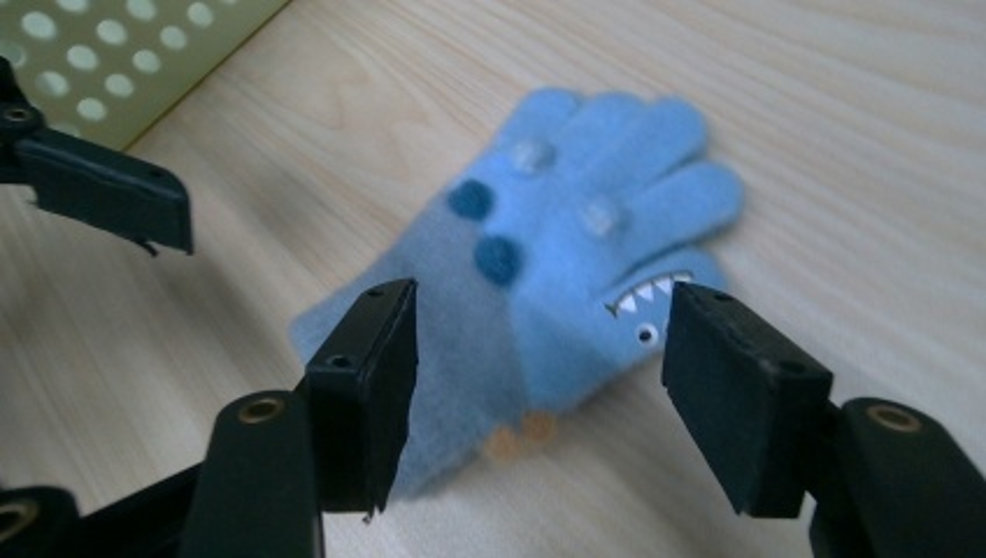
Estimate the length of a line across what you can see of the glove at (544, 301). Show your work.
True size ≈ 7.1 cm
Opposite edges: (460, 178), (602, 387)
Apparent size = √((602 − 460)² + (387 − 178)²) = 253 px
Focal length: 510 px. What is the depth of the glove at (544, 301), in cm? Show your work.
Distance from the camera = focal length × true size / apparent size = 510 × 7.1 / 253 = 14.3 cm
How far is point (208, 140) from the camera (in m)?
0.22
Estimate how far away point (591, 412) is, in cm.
14.0
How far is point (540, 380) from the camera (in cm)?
13.4
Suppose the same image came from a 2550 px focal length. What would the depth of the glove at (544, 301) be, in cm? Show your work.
Distance from the camera = focal length × true size / apparent size = 2550 × 7.1 / 253 = 71.6 cm
